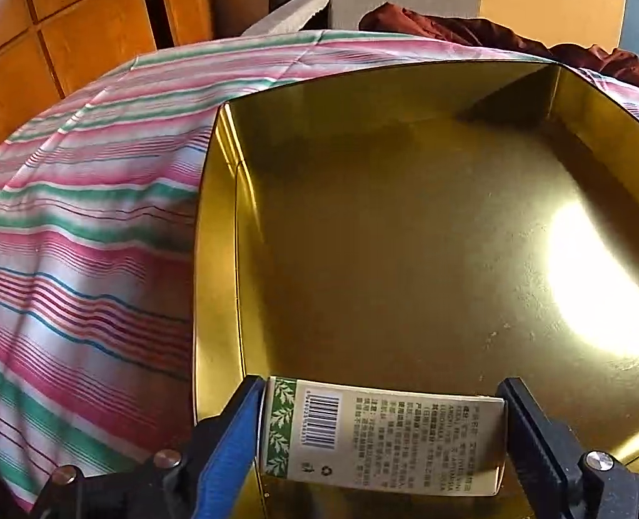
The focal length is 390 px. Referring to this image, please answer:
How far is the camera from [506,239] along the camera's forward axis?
0.640 ft

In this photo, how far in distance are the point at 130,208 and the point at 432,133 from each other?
0.23 metres

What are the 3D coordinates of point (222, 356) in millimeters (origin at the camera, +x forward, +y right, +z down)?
(143, -38, 37)

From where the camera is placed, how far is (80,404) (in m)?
0.17

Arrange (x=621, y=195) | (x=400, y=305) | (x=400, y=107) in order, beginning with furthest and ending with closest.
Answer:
(x=400, y=107) → (x=621, y=195) → (x=400, y=305)

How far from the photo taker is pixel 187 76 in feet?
1.44

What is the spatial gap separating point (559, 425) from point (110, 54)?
3.497ft

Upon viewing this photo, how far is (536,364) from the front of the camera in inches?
5.79

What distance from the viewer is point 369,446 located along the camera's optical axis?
0.315ft

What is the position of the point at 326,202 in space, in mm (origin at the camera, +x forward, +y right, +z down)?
(233, 4, -35)

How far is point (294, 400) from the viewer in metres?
0.11

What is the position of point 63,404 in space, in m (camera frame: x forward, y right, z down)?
(0.166, -0.144, 0.075)

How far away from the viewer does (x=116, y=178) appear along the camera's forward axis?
0.997ft

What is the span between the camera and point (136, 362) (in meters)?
0.18

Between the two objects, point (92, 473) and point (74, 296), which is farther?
point (74, 296)

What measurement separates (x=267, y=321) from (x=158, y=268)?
85 millimetres

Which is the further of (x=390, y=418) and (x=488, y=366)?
(x=488, y=366)

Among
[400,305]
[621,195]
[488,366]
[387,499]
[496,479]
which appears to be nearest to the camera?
[496,479]

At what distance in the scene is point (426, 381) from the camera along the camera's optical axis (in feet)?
0.50

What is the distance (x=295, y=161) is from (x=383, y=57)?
0.668 ft

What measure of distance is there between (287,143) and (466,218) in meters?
0.14

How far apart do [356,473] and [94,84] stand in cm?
71.1
